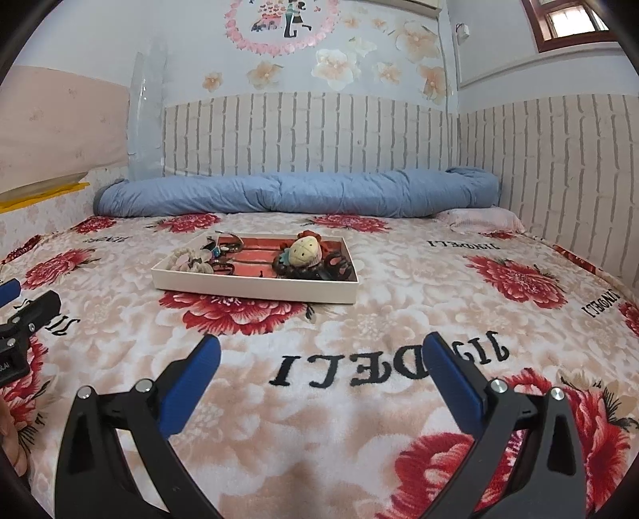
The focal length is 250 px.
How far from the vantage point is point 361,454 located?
0.134 m

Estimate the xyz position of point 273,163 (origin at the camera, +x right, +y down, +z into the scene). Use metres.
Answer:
(-0.261, -0.549, 1.285)

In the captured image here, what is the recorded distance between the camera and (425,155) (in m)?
1.299

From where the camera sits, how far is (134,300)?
0.307m

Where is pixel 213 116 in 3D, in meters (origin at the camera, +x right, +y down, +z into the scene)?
(-0.617, -0.840, 1.147)

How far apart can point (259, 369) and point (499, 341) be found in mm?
293

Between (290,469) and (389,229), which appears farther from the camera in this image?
(389,229)

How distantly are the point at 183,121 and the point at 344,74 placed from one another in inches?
38.72

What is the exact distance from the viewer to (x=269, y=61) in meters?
1.043

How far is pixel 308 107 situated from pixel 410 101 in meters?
0.610

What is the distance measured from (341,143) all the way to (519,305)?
1216 mm

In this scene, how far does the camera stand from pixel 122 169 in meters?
1.041

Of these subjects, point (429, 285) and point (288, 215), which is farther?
point (288, 215)

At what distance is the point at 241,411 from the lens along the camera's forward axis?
164 millimetres

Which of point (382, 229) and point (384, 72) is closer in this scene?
point (382, 229)

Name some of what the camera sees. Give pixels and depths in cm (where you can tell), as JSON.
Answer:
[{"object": "shallow white tray", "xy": [256, 290], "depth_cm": 34.2}, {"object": "cream scrunchie", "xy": [182, 258], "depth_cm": 42.9}, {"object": "beige plush ball hair tie", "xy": [304, 250]}]

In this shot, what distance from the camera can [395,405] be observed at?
180mm

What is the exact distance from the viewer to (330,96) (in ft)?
3.788
